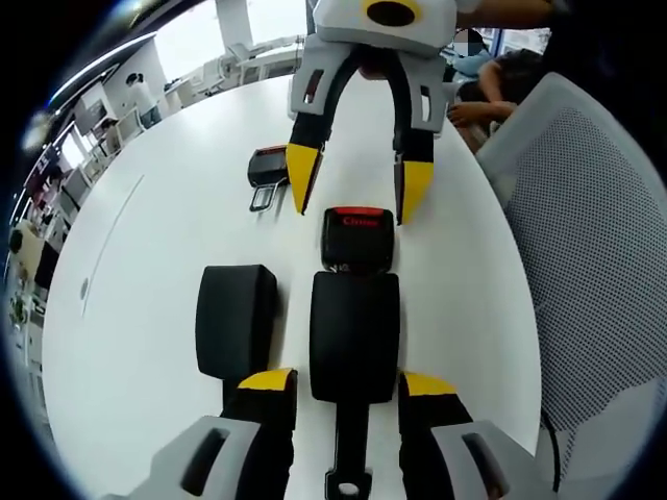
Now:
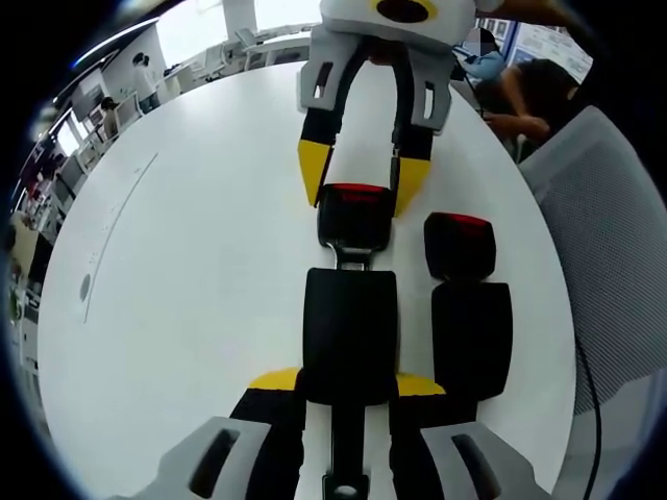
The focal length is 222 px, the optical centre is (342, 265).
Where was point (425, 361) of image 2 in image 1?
hidden
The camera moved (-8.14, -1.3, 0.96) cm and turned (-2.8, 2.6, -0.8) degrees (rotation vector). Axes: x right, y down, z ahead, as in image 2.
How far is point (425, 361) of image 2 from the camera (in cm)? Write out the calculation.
In image 1: hidden, so can't triangulate
Depth by eye ≈ 12.8 cm
